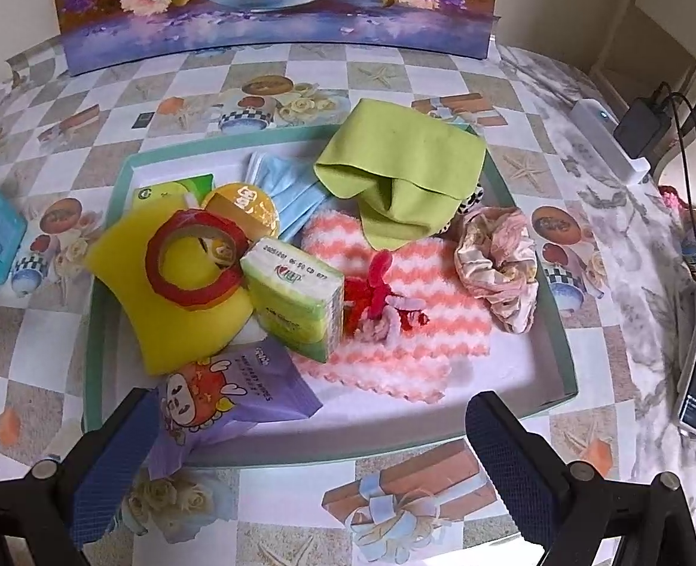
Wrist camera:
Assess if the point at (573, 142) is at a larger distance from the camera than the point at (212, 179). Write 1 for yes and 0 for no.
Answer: 1
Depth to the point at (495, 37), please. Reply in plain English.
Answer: The camera sees the point at (495, 37) at a depth of 0.430 m.
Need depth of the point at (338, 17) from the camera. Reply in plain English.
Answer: The distance from the camera to the point at (338, 17) comes out to 0.358 m.
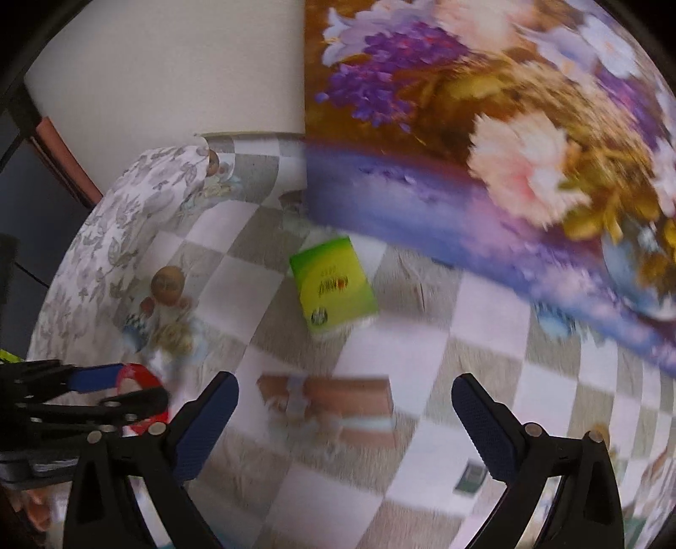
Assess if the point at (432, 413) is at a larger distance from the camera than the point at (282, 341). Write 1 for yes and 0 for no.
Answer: 0
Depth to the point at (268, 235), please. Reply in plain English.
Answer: The camera sees the point at (268, 235) at a depth of 0.222 m.
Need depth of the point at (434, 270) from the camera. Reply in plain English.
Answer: The distance from the camera to the point at (434, 270) comes out to 0.193 m.
